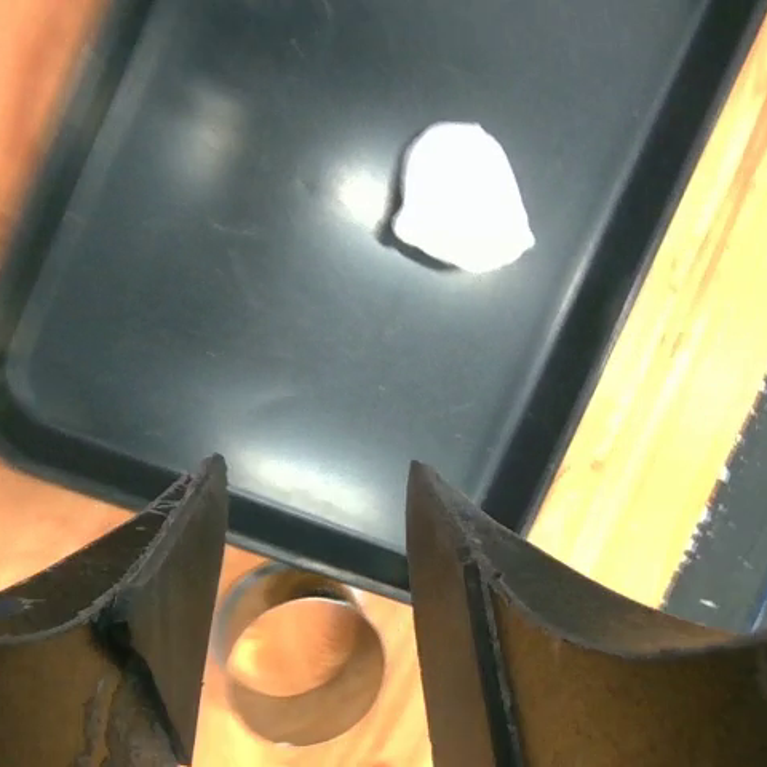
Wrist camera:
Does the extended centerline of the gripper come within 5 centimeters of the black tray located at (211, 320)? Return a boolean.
False

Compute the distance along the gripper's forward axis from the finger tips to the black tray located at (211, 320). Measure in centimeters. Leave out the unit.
11.8

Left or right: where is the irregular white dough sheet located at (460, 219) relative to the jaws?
right

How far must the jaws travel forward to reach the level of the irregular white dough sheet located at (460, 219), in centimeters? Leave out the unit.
15.1

